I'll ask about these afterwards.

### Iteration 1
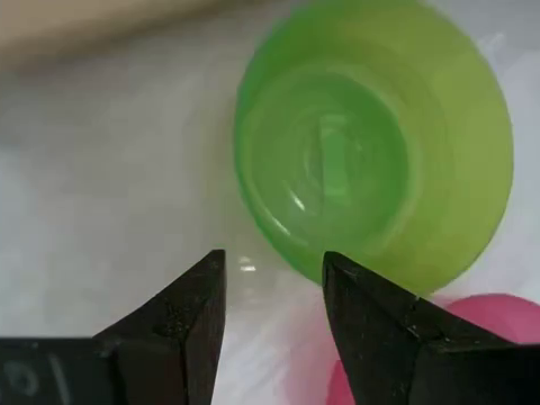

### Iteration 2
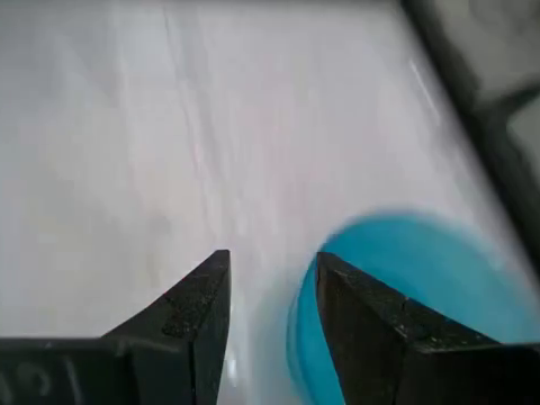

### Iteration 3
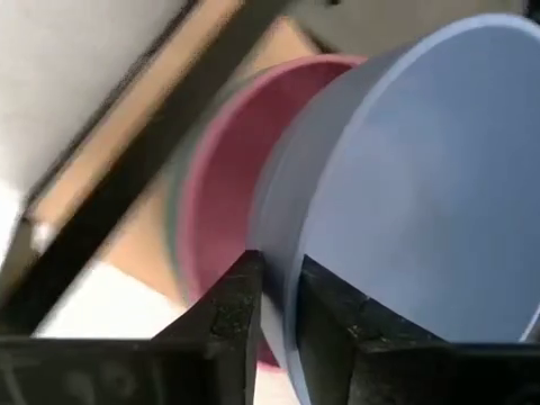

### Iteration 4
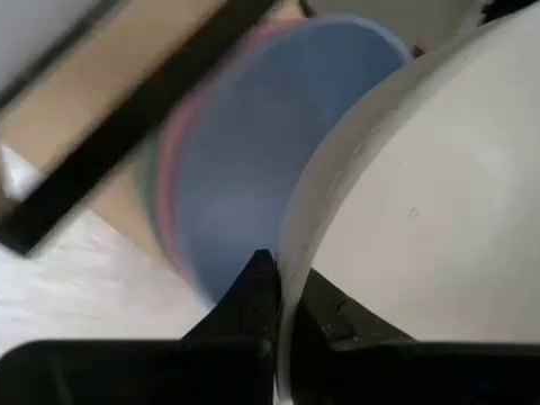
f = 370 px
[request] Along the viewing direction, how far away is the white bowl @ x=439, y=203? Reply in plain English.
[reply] Roughly 13.4 cm from the viewpoint.
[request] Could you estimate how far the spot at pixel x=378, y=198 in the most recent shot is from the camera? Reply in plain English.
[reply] Somewhere near 12.3 cm.
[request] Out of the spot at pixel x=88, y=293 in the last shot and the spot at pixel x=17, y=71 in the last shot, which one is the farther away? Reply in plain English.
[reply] The spot at pixel x=88, y=293 in the last shot, by depth.
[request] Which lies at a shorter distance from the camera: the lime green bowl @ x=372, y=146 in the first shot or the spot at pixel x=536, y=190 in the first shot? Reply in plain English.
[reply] The closer one is the lime green bowl @ x=372, y=146 in the first shot.
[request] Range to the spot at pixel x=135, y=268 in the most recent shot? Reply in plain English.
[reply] It's 30.2 cm away.
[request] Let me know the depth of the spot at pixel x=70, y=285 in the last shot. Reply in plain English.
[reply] The spot at pixel x=70, y=285 in the last shot sits about 26.7 cm away.
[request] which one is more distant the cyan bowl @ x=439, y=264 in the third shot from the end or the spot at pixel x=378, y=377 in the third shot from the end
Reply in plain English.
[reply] Looks like the cyan bowl @ x=439, y=264 in the third shot from the end.
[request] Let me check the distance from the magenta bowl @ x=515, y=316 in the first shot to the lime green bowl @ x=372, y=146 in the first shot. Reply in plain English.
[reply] The distance is about 12.5 cm.
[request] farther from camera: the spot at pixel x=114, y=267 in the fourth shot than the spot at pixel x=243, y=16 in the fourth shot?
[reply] yes
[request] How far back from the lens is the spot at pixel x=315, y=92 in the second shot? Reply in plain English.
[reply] About 27.7 cm.
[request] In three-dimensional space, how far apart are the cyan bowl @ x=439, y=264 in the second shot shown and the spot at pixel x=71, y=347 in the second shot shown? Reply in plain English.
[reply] I get 23.5 cm.
